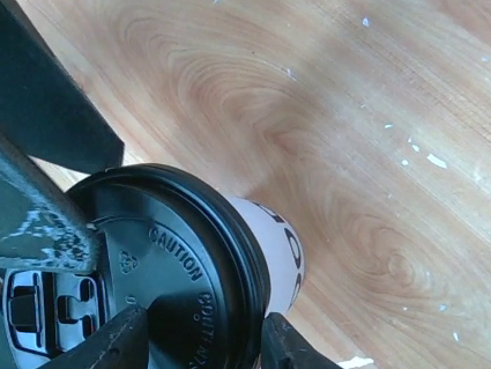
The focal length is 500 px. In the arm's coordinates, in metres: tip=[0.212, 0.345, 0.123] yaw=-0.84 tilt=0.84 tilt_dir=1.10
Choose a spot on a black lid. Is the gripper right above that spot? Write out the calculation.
Black lid: at (183, 265)
Going straight down, the gripper lands at: (204, 317)
Error right in the picture ≈ -0.002 m
Error up in the picture ≈ 0.017 m
Picture right, in the arm's axes = (cos(yaw), sin(yaw)) = (cos(-0.84), sin(-0.84)) = (0.667, -0.745)
Picture up, in the arm's axes = (-sin(yaw), cos(yaw)) = (0.745, 0.667)
Move = error right * picture right + error up * picture up = -0.002 * (0.667, -0.745) + 0.017 * (0.745, 0.667) = (0.011, 0.013) m
Target = tip + move = (0.212, 0.345) + (0.011, 0.013) = (0.223, 0.358) m
Length of the move = sqrt(0.011^2 + 0.013^2) = 0.017 m
Lined up (within 0.02 m)? 0.017 < 0.02, so yes
